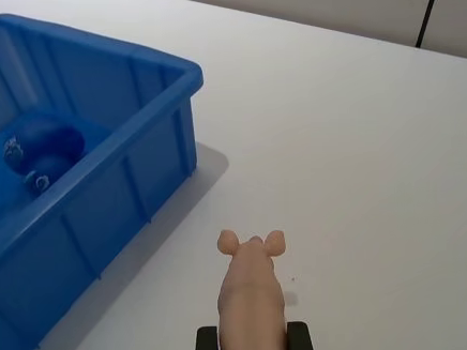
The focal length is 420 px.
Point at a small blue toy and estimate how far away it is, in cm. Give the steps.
Position in the image: (45, 146)
Endpoints: (16, 172), (68, 126)
Size in the image = sqrt((68 - 16)^2 + (172 - 126)^2) = 69 px
Physical size: about 4.3 cm
Distance = focal length * physical size / size in the image = 420 * 4.3 / 69 = 26.2 cm
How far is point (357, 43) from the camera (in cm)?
40.1
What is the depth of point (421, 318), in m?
0.22
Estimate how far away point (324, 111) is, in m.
0.33
